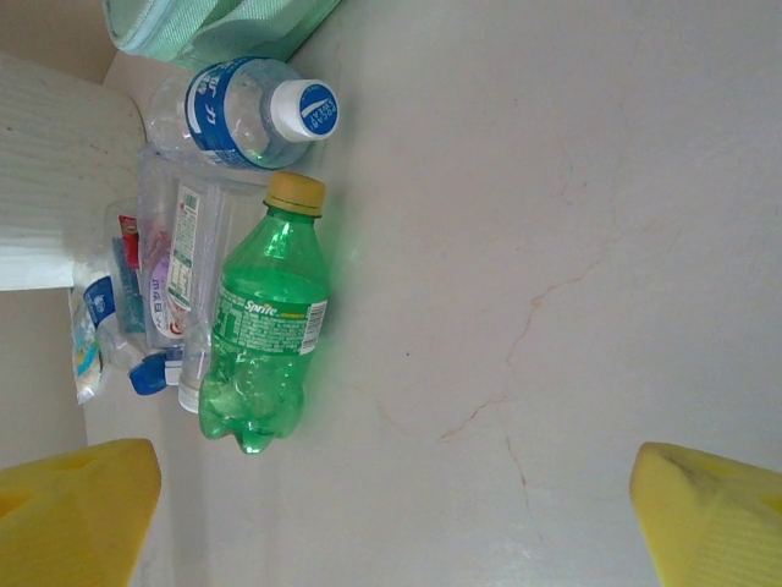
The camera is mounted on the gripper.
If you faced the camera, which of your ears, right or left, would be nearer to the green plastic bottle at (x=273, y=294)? Right.
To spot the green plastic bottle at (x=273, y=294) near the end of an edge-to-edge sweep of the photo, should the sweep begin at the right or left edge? Right.
